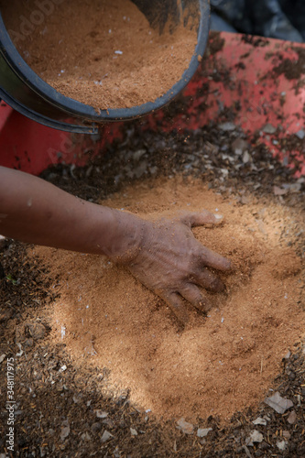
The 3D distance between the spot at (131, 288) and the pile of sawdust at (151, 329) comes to 5.3 centimeters.
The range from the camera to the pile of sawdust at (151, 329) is 64.6 centimeters.
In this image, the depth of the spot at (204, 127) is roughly 80.3 centimeters.
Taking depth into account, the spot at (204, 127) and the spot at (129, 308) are 30.3 centimeters apart.
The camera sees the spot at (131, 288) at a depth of 65.8 centimeters.
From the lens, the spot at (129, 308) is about 64.9 centimeters away.
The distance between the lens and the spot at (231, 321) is 64.1 centimeters.
